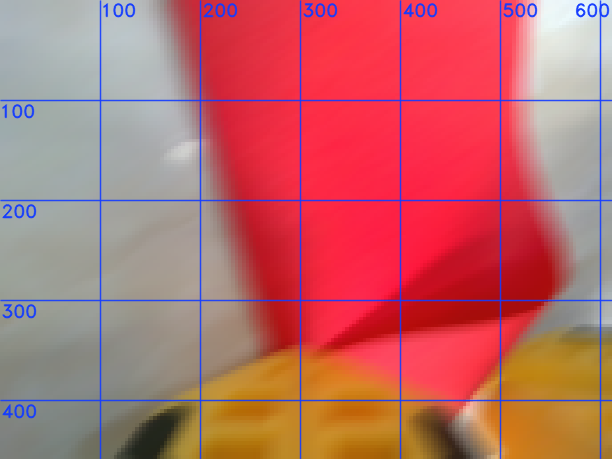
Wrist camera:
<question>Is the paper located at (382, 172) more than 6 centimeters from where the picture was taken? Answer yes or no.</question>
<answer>Yes.</answer>
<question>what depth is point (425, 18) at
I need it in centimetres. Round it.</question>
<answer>9 centimeters.</answer>
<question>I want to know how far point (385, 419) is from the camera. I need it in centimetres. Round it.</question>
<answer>7 centimeters.</answer>
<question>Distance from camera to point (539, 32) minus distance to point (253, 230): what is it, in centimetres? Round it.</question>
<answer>3 centimeters.</answer>
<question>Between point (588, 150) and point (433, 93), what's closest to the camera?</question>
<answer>Point (433, 93).</answer>
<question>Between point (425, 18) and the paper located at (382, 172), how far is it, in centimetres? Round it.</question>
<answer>4 centimeters.</answer>
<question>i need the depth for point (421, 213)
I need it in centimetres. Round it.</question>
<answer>10 centimeters.</answer>
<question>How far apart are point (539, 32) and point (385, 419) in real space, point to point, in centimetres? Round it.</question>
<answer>11 centimeters.</answer>
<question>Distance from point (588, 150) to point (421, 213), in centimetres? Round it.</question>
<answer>8 centimeters.</answer>
